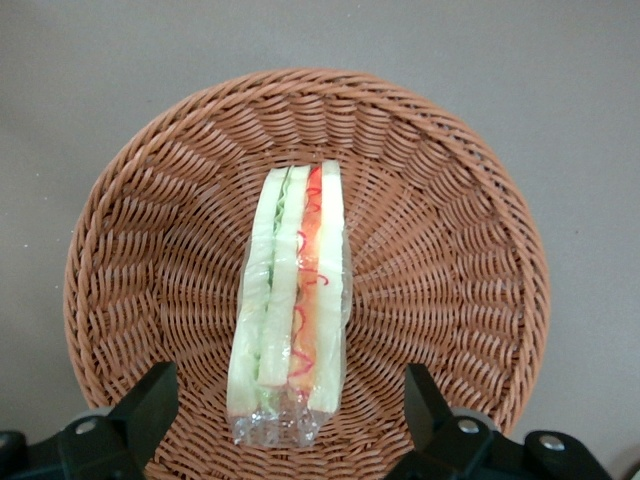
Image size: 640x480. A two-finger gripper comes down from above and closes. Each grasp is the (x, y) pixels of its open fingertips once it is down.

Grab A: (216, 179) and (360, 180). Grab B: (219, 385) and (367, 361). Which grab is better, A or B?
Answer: B

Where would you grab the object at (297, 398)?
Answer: [[199, 337], [381, 324]]

